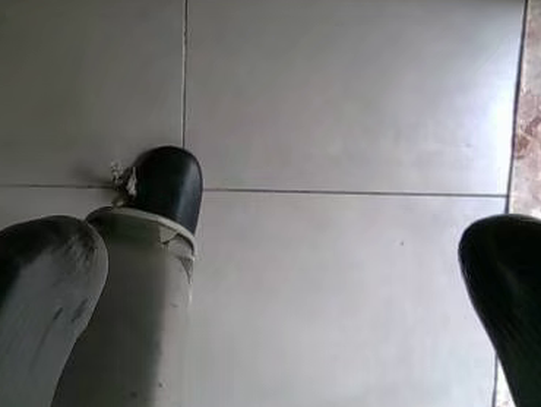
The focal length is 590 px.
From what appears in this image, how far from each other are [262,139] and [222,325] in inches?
8.11

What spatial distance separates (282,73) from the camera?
0.616 metres

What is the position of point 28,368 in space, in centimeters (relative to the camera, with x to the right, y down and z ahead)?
(-3.0, 2.1, 7.4)

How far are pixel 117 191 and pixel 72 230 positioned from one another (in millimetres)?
548

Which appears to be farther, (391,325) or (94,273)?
(391,325)

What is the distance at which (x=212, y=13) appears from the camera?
0.601 meters

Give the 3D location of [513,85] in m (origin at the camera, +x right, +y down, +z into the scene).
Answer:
(0.260, -0.126, 0.642)

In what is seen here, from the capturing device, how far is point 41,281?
0.250 feet

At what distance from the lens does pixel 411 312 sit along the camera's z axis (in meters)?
0.661

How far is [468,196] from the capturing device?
0.653 meters

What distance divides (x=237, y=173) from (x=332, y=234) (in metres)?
0.122

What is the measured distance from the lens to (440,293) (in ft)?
2.170

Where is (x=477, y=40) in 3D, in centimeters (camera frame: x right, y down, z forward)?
(21.8, -17.2, 63.0)

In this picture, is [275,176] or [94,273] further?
[275,176]

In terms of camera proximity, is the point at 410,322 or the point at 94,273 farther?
the point at 410,322

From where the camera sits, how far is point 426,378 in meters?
0.670

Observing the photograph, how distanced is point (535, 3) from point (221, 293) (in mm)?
453

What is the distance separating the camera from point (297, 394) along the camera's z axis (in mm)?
663

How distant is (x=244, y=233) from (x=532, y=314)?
56.1cm

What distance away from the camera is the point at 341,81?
2.043 feet

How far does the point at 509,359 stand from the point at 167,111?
0.556 meters
